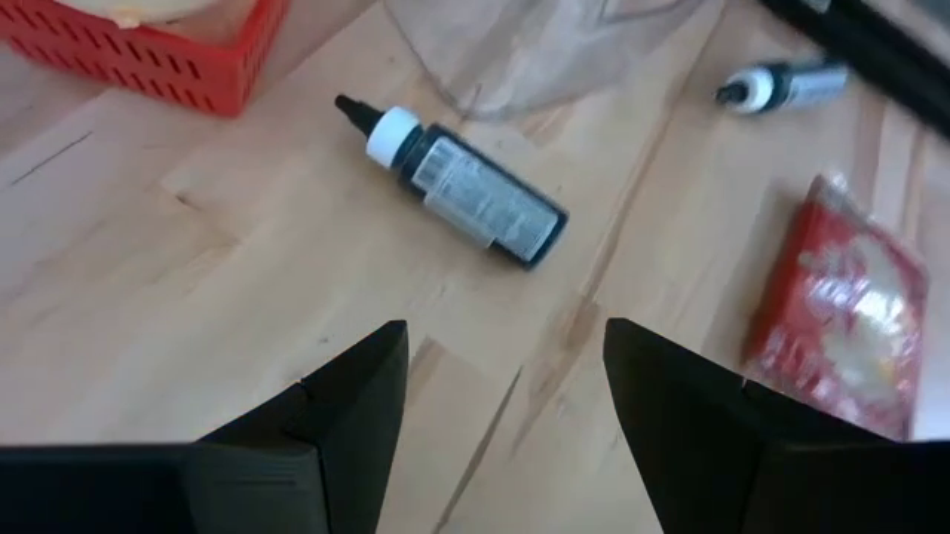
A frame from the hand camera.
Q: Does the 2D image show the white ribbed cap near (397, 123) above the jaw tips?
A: yes
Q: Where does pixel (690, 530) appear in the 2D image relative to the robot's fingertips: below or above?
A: below
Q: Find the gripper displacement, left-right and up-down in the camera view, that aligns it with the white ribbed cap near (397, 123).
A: left 1.7 inches / up 1.5 inches
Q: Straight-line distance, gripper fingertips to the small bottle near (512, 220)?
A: 4.3 inches
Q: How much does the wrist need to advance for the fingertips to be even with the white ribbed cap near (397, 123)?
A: 5.0 inches
